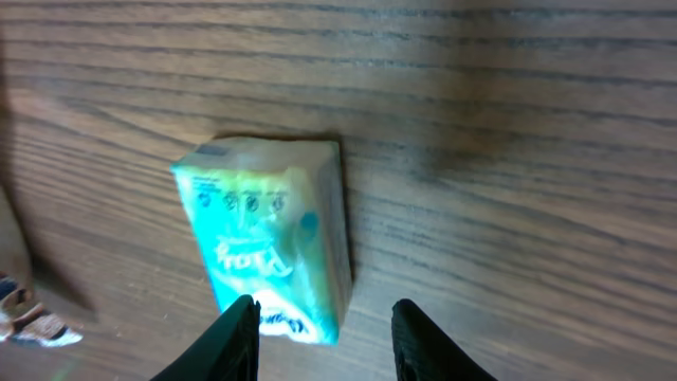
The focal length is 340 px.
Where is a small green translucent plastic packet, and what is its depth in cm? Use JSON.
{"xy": [259, 184], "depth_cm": 10.0}
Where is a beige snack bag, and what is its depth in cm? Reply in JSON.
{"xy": [32, 326], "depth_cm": 19.0}
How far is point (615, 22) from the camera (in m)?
0.08
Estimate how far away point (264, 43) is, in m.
0.11
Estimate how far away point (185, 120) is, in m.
0.13
